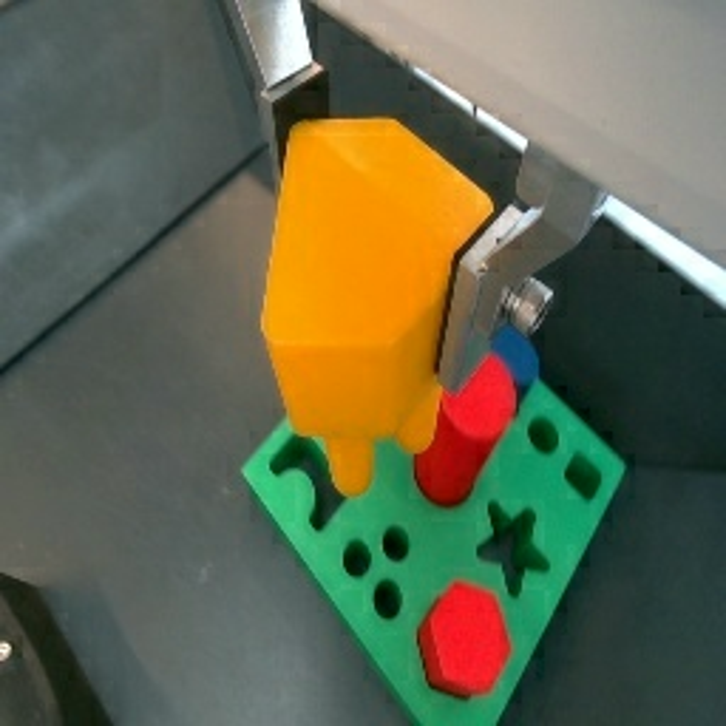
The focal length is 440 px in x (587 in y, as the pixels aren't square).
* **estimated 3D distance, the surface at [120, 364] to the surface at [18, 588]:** 17.3 centimeters
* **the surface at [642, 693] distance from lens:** 34.1 centimeters
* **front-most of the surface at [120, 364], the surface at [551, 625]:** the surface at [551, 625]
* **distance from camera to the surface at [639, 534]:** 38.5 centimeters
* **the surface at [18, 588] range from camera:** 33.8 centimeters
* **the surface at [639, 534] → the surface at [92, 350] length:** 54.1 centimeters
